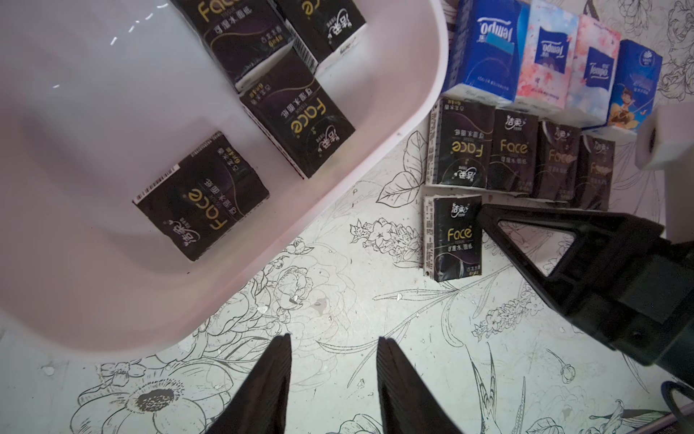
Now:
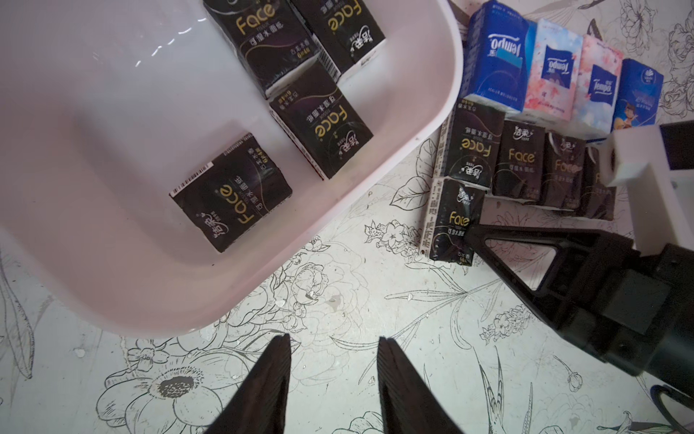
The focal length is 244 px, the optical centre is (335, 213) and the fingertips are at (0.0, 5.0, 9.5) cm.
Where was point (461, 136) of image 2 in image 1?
[450, 140]
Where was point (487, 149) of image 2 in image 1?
[479, 148]
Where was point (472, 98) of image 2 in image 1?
[460, 90]
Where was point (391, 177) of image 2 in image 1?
[377, 173]
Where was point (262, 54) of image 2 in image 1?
[229, 43]
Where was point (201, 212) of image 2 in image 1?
[168, 219]
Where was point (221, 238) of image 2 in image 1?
[193, 246]
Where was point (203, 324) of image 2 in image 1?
[180, 336]
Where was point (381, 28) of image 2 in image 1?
[361, 12]
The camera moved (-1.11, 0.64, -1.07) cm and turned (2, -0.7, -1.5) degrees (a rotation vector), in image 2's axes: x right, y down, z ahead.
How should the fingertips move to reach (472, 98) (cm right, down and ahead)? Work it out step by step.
In image 1: (460, 90)
Lens distortion: small
Without the rotation = (460, 90) rotated by (-2, 0.7, 1.5) degrees = (465, 103)
Disparity in x = 465 - 472 = -7 px, too small to triangulate
Depth ≈ 19.9 cm
Right of the camera ≈ 11.2 cm
Down from the camera ≈ -8.8 cm
Offset = (right, down, depth) - fingertips = (11.2, -8.8, 19.9) - (0.0, 5.0, 9.5) = (11.2, -13.8, 10.4) cm
Between the fingers? no
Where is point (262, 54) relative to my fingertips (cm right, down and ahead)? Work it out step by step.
In image 1: (229, 43)
Lens distortion: small
Without the rotation = (229, 43) rotated by (-2, 0.7, 1.5) degrees = (239, 54)
Disparity in x = 239 - 262 = -23 px
Pixels from centre = 239 - 335 = -96 px
Depth = (focal length * move right - pixels from centre * move ahead) / disparity = (244 * (-1.11) - (-96) * (-1.07)) / (-23) = (-270.84 - 102.72) / (-23) = -373.56 / (-23) = 16.2 cm
Right of the camera ≈ -4.9 cm
Down from the camera ≈ -9.8 cm
Offset = (right, down, depth) - fingertips = (-4.9, -9.8, 16.2) - (0.0, 5.0, 9.5) = (-4.9, -14.8, 6.7) cm
Between the fingers? no
